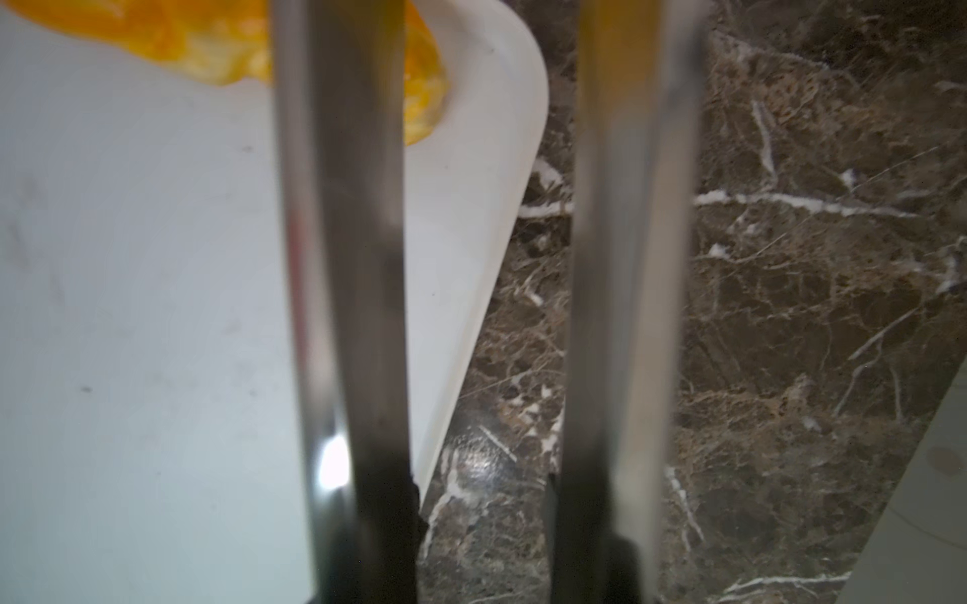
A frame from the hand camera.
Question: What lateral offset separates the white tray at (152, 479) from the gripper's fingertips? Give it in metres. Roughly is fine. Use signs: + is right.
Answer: -0.17

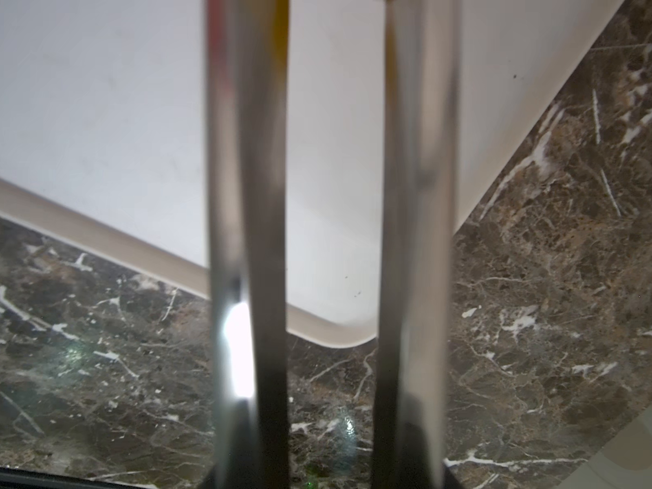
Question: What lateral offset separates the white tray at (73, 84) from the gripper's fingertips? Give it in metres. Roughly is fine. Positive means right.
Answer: -0.11

